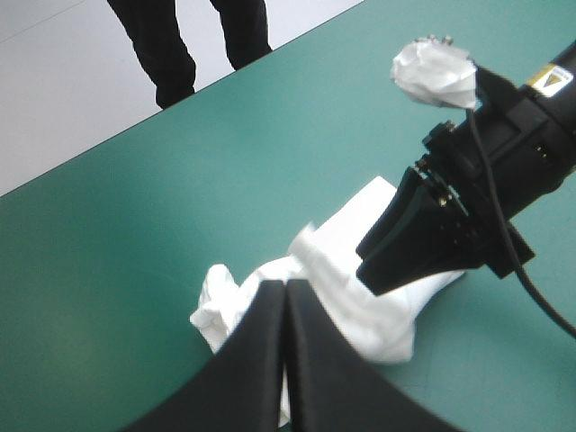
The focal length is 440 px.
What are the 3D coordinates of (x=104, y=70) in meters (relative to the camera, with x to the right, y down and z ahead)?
(-0.748, -0.515, 1.871)

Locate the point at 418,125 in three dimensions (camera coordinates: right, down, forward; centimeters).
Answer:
(17.1, -8.7, 56.6)

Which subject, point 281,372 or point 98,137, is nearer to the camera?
point 281,372

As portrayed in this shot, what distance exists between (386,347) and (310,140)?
0.271m

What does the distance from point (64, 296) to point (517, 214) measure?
20.58 inches

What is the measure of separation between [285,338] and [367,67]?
1.911 ft

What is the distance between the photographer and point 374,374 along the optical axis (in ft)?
0.244

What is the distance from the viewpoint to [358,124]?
582mm

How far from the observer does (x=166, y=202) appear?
56.9 cm

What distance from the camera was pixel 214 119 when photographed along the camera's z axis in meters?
0.624

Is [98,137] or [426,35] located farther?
[98,137]

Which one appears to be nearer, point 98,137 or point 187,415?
point 187,415

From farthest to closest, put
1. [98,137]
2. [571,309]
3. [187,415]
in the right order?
[98,137] → [571,309] → [187,415]

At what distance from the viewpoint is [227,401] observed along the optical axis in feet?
0.214

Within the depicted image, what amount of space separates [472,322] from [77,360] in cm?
41.5

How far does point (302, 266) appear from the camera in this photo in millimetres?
491

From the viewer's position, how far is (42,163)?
5.497 feet

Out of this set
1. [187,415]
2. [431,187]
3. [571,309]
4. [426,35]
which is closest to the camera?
[187,415]

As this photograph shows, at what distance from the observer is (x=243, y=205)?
549 millimetres

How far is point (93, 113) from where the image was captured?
176.0 cm

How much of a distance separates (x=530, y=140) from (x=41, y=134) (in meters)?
1.860

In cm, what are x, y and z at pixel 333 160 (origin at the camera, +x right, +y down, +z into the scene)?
(6.2, -4.2, 56.1)

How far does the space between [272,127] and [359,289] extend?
251 mm
